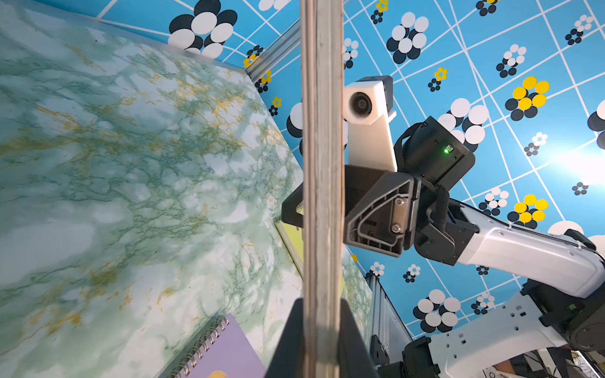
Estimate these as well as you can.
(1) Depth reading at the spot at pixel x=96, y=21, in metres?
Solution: about 0.366 meters
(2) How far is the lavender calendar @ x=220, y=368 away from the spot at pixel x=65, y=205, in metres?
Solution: about 0.210 meters
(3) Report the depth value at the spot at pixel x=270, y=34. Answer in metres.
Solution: about 0.665 meters
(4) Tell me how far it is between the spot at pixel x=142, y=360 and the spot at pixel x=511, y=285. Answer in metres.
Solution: about 0.872 meters
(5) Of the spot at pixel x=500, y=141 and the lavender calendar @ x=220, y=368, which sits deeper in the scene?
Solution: the spot at pixel x=500, y=141
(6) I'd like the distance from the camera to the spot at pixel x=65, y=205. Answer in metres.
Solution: about 0.235 meters
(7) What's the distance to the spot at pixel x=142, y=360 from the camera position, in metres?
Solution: about 0.233 meters
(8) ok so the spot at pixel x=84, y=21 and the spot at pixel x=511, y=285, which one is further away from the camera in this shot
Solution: the spot at pixel x=511, y=285
